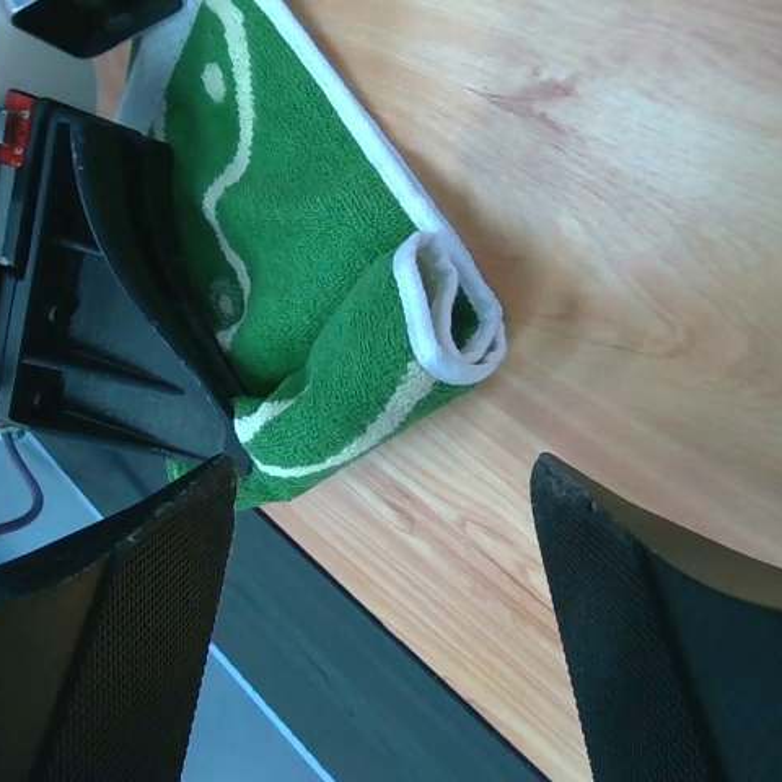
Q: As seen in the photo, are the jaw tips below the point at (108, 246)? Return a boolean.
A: True
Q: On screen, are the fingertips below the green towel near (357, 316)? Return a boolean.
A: True
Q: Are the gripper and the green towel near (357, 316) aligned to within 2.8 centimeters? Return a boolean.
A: True
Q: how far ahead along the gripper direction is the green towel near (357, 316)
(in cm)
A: 4.5
